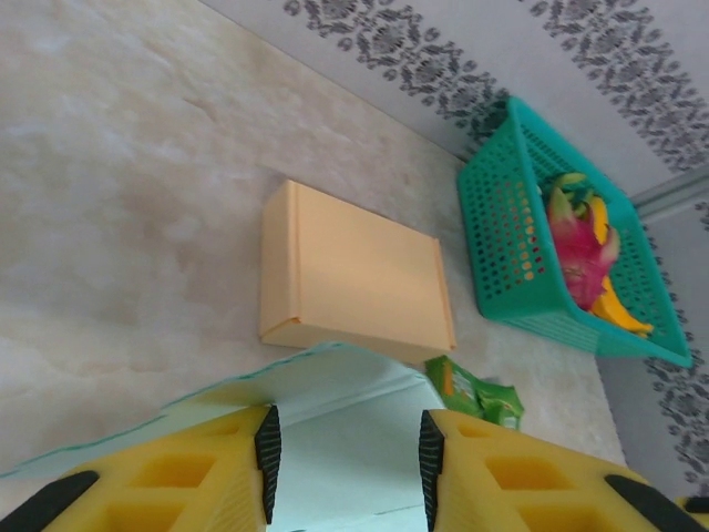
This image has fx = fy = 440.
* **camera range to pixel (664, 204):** 0.659 m
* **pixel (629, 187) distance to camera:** 0.664 m
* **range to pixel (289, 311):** 0.256 m
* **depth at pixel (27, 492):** 0.184 m
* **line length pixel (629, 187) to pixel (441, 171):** 0.349 m
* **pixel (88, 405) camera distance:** 0.209 m
